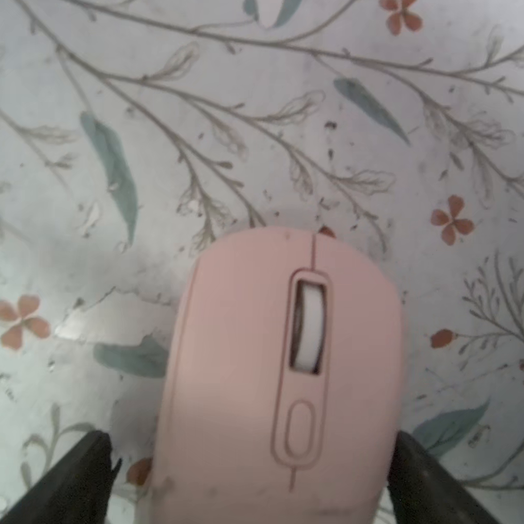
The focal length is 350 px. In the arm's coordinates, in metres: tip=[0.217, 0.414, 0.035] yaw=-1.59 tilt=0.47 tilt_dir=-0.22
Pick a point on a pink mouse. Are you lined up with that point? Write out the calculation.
Pink mouse: at (282, 406)
Where the gripper would land: (251, 456)
Gap right in the image ≈ 0.004 m
Gap up in the image ≈ 0.022 m
Image right, in the arm's axes = (cos(yaw), sin(yaw)) = (cos(-1.59), sin(-1.59)) = (-0.019, -1.000)
Image up, in the arm's axes = (-sin(yaw), cos(yaw)) = (1.000, -0.019)
Move = gap right × image right + gap up × image up = 0.004 × (-0.019, -1.000) + 0.022 × (1.000, -0.019) = (0.022, -0.004) m
Target = tip + move = (0.217, 0.414) + (0.022, -0.004) = (0.239, 0.410) m
Distance to move = √(0.022² + (-0.004)²) = 0.022 m
Lined up (within 0.02 m)? 0.022 ≥ 0.02, so no
